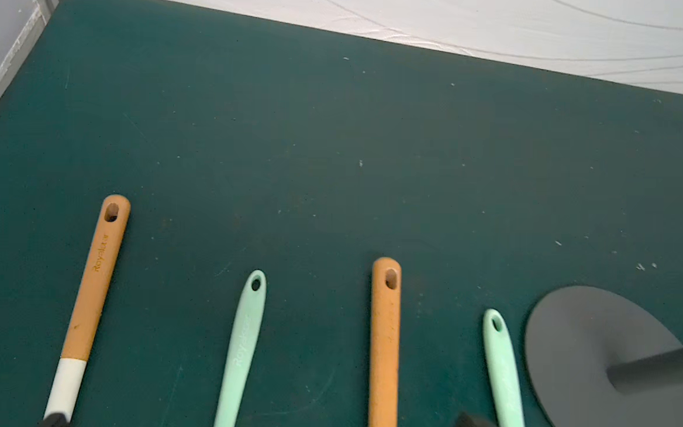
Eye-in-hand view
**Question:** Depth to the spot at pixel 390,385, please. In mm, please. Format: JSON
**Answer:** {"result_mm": 278}

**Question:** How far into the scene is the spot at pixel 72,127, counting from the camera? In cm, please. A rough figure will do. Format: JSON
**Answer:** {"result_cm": 34}

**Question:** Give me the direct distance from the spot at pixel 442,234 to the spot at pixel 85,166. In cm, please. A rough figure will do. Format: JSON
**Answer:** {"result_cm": 32}

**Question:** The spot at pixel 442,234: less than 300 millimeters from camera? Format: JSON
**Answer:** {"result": false}

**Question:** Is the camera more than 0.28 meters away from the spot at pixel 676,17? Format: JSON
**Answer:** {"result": true}

